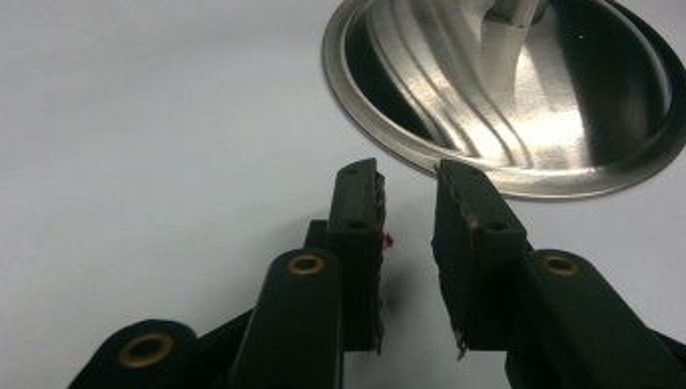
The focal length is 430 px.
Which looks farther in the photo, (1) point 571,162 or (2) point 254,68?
(2) point 254,68

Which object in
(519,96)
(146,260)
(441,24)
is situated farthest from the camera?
(441,24)

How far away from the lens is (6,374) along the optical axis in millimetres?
108

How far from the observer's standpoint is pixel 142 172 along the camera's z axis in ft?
0.47

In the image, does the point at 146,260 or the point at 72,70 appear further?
the point at 72,70

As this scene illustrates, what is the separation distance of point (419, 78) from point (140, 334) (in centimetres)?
13.0

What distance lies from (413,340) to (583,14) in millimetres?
159

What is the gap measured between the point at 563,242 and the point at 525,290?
72mm

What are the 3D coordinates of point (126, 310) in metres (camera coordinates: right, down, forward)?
(-0.056, 0.030, 0.116)

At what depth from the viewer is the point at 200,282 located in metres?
0.12

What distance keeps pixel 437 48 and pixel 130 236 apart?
127 millimetres

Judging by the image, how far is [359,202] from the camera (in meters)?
0.08

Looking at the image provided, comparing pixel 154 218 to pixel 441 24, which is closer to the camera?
pixel 154 218

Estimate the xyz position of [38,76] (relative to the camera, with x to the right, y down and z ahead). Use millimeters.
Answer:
(-114, -44, 167)

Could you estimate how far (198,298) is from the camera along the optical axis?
0.12m

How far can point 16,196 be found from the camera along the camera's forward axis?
0.14 meters

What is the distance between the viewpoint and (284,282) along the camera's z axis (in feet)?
0.22

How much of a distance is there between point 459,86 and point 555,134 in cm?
3.8

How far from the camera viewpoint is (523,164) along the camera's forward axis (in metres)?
0.14

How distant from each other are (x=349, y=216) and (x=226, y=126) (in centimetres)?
9.1

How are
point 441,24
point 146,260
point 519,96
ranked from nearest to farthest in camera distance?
point 146,260 < point 519,96 < point 441,24

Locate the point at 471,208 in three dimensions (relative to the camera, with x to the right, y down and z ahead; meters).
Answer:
(0.023, 0.003, 0.078)

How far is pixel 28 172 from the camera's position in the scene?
142 millimetres
